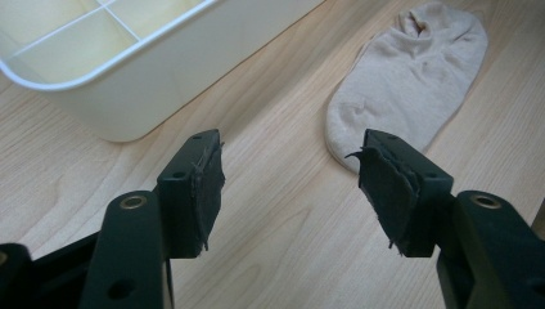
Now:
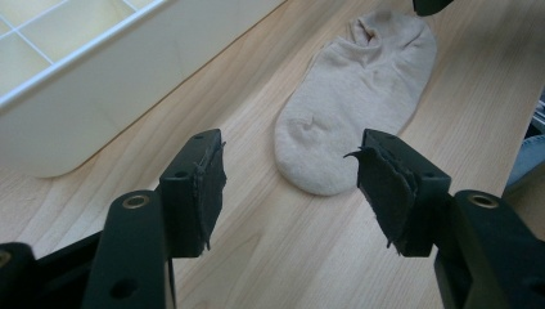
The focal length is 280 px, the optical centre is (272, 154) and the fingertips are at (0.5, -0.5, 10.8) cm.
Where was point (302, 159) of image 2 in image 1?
[352, 141]
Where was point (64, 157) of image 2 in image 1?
[134, 125]
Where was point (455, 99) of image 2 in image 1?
[503, 94]
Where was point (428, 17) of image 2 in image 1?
[479, 12]
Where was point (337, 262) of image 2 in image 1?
[382, 239]
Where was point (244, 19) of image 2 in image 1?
[300, 7]
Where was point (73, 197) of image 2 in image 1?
[140, 162]
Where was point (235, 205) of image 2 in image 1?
[287, 180]
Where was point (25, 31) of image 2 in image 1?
[112, 7]
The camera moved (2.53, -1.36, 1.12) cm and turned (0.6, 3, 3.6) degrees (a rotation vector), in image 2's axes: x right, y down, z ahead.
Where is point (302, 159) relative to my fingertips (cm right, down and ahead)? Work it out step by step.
Match in image 1: (352, 141)
Lens distortion: small
With the camera's turn undone = (352, 141) rotated by (-0.6, -3, -3.6) degrees = (335, 140)
Parallax in x = 335 - 302 = 33 px
Pixels from centre = 335 - 272 = 63 px
Depth = (focal length · move right - pixels from centre · move ahead) / parallax = (280 · 2.53 - 63 · 1.12) / 33 = (708.4 - 70.56) / 33 = 637.84 / 33 = 19.3 cm
Right of the camera = (x - centre x) · depth / focal length = (302 - 272) · 19.3 / 280 = 2.1 cm
Down from the camera = (y - centre y) · depth / focal length = (159 - 154) · 19.3 / 280 = 0.3 cm
From the fingertips = (right, down, depth) - fingertips = (2.1, 0.3, 19.3) - (0.5, -0.5, 10.8) = (1.6, 0.8, 8.5) cm
Would closing now pinch that exact spot? no
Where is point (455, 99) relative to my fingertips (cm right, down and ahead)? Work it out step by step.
Match in image 1: (503, 94)
Lens distortion: small
With the camera's turn undone = (503, 94) rotated by (-0.6, -3, -3.6) degrees = (475, 86)
Parallax in x = 475 - 455 = 20 px
Pixels from centre = 475 - 272 = 203 px
Depth = (focal length · move right - pixels from centre · move ahead) / parallax = (280 · 2.53 - 203 · 1.12) / 20 = (708.4 - 227.36) / 20 = 481.04 / 20 = 24.1 cm
Right of the camera ≈ 15.9 cm
Down from the camera ≈ -4.8 cm
From the fingertips = (right, down, depth) - fingertips = (15.9, -4.8, 24.1) - (0.5, -0.5, 10.8) = (15.4, -4.3, 13.3) cm
Would closing now pinch that exact spot? no
